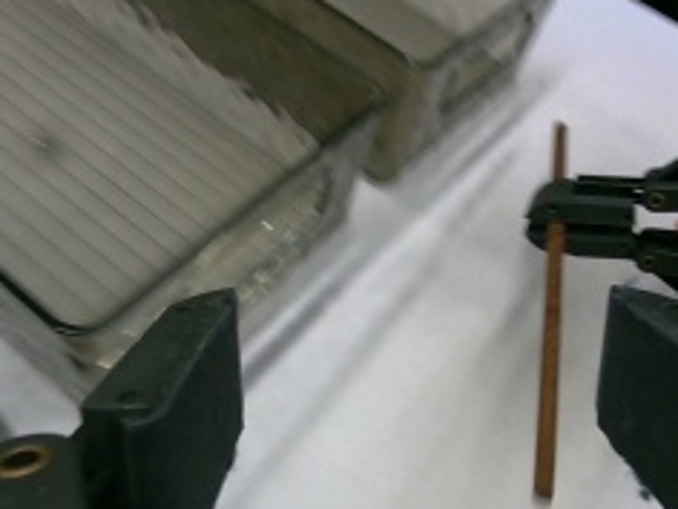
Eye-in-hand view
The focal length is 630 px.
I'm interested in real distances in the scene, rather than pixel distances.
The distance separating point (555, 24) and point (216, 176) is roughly 0.29 meters.
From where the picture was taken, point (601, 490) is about 0.25 meters away.
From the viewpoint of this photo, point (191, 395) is 0.08 meters away.
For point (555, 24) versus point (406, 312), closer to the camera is point (406, 312).
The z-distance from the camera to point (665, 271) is 0.23 meters.
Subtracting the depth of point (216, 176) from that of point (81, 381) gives -0.11 meters.
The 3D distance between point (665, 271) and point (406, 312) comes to 0.11 meters.
